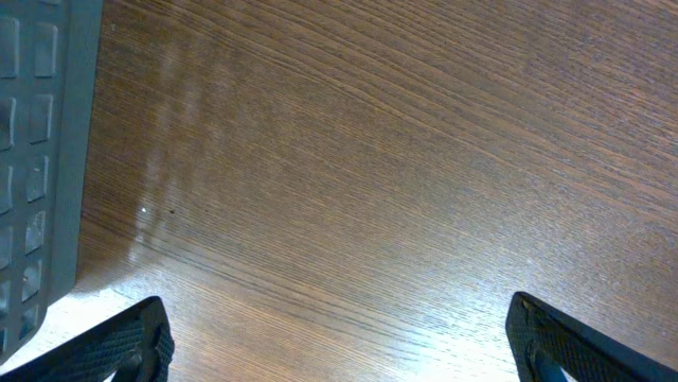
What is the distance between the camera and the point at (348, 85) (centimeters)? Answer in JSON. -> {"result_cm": 21.6}
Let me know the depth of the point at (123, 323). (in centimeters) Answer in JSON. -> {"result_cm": 7.8}
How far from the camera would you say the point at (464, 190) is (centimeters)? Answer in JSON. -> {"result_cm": 22.6}
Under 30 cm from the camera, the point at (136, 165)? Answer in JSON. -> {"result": true}
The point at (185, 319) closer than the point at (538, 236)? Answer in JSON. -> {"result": false}
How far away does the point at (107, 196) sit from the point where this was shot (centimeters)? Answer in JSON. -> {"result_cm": 25.7}
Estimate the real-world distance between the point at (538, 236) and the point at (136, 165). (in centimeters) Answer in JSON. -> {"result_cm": 28.6}
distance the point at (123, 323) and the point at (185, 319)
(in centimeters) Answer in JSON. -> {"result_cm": 23.0}
